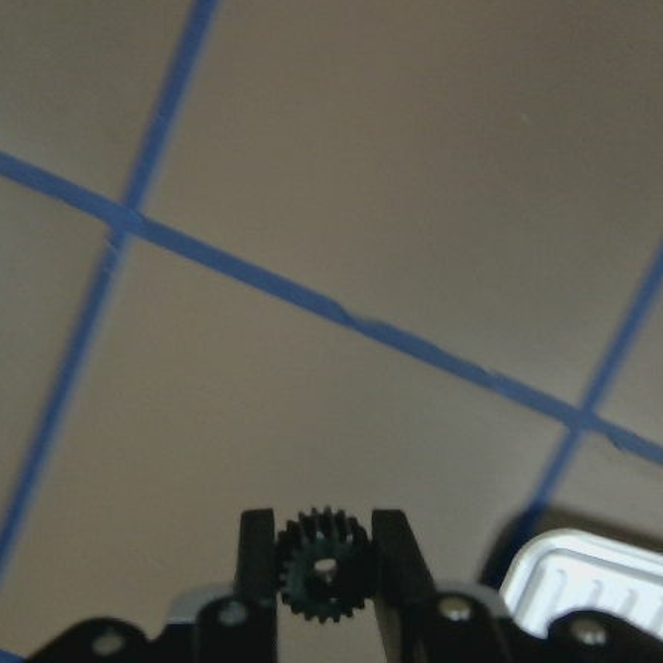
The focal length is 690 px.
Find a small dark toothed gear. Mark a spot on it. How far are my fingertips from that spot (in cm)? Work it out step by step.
Where the fingertips would meet: at (322, 554), depth ≈ 16.0 cm
Small dark toothed gear: at (323, 550), depth ≈ 13.6 cm
Forward = object depth - fingertip depth = 13.6 - 16.0 = -2.4 cm
Right of the fingertips ≈ -0.2 cm
Down from the fingertips ≈ -0.9 cm
Total distance = √(forward² + right² + down²) = √((-2.4)² + (-0.2)² + (-0.9)²) = 2.6 cm
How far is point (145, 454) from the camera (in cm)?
34.9
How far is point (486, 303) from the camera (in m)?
0.336
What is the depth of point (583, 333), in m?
0.341
